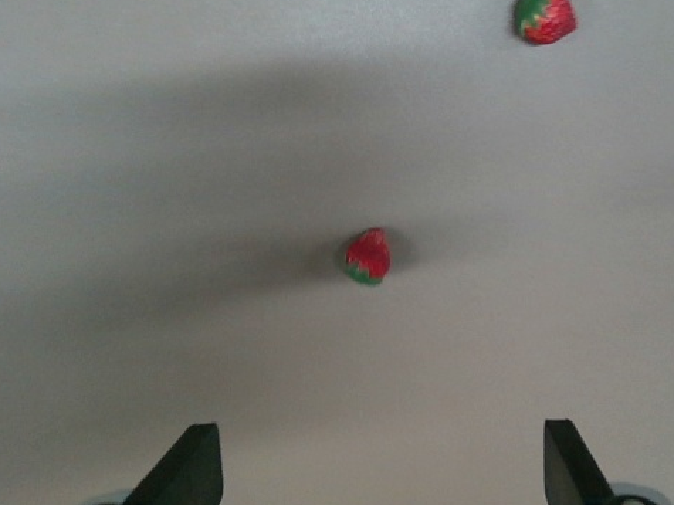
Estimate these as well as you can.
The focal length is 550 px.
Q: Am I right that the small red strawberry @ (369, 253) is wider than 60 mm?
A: no
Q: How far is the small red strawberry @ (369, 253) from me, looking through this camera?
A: 0.360 m
